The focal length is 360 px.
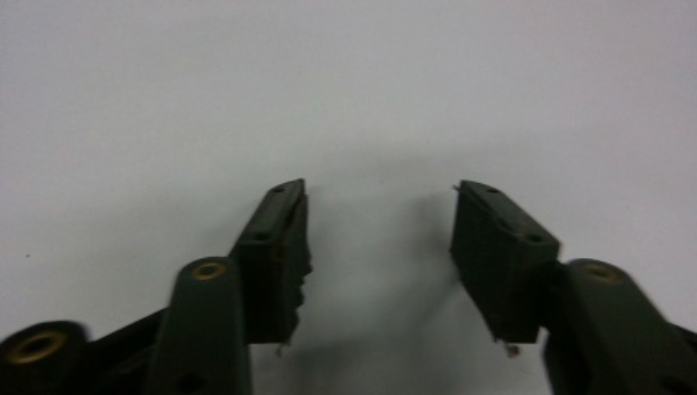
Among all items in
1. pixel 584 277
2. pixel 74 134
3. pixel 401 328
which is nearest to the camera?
pixel 584 277

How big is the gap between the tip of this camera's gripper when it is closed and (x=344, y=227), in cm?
3.1

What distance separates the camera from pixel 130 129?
0.15m

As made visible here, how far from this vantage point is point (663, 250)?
0.14m

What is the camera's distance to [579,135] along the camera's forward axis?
0.501ft

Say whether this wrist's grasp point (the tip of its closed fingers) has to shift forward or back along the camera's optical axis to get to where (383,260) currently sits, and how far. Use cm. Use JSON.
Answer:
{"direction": "forward", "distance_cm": 2.5}

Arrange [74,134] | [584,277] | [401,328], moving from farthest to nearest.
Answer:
[74,134] → [401,328] → [584,277]

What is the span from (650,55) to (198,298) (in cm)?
21.3

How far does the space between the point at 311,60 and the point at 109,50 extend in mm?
96

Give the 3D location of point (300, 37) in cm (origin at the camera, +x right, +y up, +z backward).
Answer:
(-2.3, 7.6, -16.8)

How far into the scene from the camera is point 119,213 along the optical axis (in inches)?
5.59

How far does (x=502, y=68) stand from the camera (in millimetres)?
163

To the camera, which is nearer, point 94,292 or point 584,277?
point 584,277

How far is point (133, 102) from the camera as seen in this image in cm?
15.7

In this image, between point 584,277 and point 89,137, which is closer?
point 584,277

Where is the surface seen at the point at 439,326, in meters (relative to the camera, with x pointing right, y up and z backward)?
(0.034, -0.048, -0.132)

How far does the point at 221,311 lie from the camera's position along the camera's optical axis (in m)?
0.06

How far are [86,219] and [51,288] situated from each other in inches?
1.09

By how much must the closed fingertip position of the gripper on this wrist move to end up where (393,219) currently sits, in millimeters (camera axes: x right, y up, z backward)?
(8, -1, -29)

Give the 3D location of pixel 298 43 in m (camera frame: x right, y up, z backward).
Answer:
(-0.024, 0.072, -0.167)

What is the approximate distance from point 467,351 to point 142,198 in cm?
13.9

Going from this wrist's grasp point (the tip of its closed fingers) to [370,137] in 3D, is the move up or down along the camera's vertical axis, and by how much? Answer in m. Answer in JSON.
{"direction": "up", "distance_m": 0.033}

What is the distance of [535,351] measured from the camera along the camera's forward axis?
126mm

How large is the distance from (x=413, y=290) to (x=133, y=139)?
132 millimetres

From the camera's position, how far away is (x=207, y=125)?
153 millimetres

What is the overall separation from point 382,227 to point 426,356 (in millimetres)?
50
